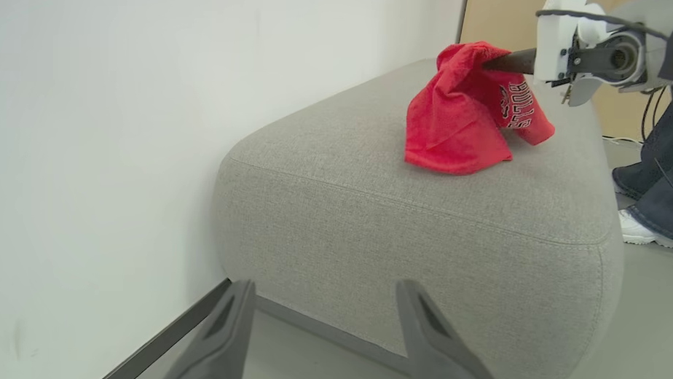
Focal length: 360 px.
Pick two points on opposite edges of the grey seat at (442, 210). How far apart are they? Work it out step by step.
Real span: about 52.1 cm
Edges: (247, 136), (622, 279)
Apparent span = sqrt((622 - 247)^2 + (279 - 136)^2) = 401 px
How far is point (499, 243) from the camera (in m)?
0.376
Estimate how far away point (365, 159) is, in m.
0.460
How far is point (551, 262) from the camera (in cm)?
36.0
